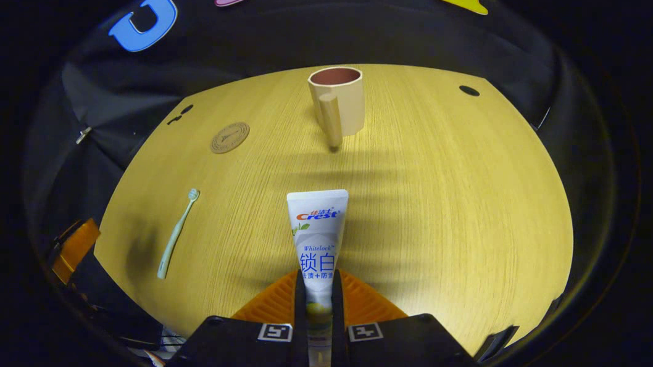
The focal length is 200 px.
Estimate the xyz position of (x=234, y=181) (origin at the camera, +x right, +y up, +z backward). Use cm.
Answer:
(-14.9, 0.4, -29.8)

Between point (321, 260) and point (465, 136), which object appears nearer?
point (321, 260)

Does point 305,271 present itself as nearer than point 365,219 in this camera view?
Yes

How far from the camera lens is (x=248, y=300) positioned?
190mm

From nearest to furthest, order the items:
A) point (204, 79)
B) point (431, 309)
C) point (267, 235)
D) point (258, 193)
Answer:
point (431, 309), point (267, 235), point (258, 193), point (204, 79)

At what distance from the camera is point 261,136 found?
1.153ft

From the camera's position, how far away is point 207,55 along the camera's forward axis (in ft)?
1.359

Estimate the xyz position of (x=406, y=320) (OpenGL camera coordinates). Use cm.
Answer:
(3.7, -6.9, -6.3)

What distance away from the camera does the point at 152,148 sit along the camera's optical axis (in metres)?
0.450

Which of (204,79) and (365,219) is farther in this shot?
(204,79)

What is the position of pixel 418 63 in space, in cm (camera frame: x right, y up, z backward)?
(27.9, 40.5, -44.4)

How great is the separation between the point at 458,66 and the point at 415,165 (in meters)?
0.489

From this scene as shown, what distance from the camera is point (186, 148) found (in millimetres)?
385

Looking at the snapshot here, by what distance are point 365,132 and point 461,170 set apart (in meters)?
0.170

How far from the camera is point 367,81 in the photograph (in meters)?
0.423

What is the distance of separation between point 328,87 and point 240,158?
0.204 m

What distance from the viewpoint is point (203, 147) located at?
372 mm

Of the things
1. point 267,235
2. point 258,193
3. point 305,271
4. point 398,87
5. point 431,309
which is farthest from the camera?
point 398,87

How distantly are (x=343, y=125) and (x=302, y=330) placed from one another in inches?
11.63

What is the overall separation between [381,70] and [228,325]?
0.619 meters

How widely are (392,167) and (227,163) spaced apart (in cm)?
27.7

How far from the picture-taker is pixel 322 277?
4.83 inches

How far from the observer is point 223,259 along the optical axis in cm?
22.4
